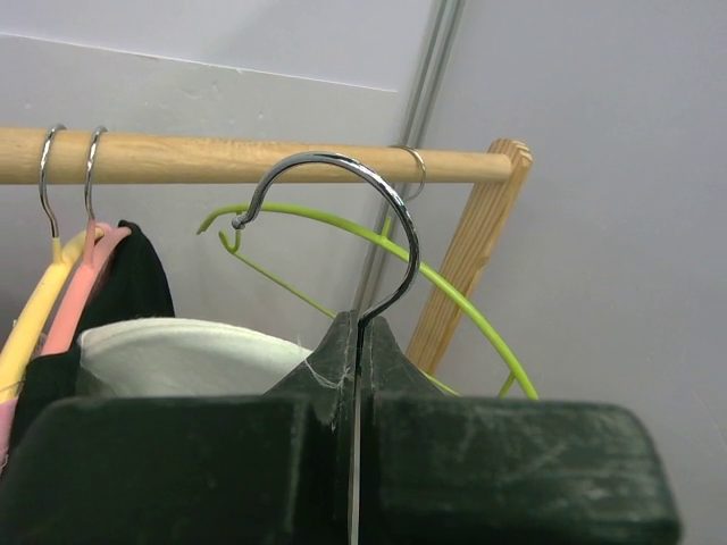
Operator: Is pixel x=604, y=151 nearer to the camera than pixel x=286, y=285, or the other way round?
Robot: pixel x=604, y=151
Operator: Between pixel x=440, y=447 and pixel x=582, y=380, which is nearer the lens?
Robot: pixel x=440, y=447
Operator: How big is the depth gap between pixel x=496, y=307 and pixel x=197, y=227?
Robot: roughly 0.116 meters
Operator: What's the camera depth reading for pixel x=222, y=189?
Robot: roughly 0.560 meters
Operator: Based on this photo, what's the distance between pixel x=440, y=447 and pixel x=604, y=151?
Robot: roughly 0.600 meters
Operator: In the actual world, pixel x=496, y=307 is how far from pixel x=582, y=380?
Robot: roughly 0.155 meters
